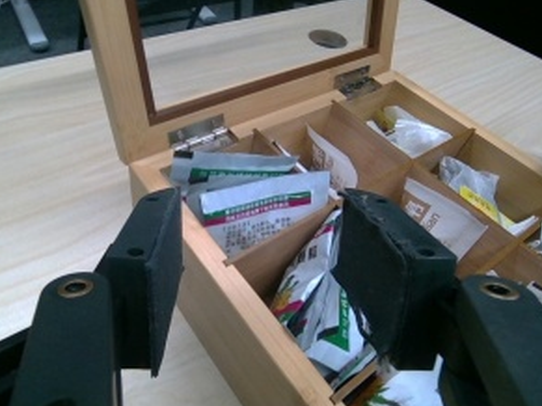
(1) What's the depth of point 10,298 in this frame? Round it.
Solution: 22 centimetres.
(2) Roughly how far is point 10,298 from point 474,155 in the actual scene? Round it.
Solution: ~32 centimetres
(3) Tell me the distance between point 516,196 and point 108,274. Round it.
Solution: It comes to 29 centimetres.
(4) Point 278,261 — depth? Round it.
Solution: The depth is 22 centimetres.
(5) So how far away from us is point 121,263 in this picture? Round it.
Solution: Around 7 centimetres.
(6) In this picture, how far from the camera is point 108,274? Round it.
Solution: Somewhere near 7 centimetres.
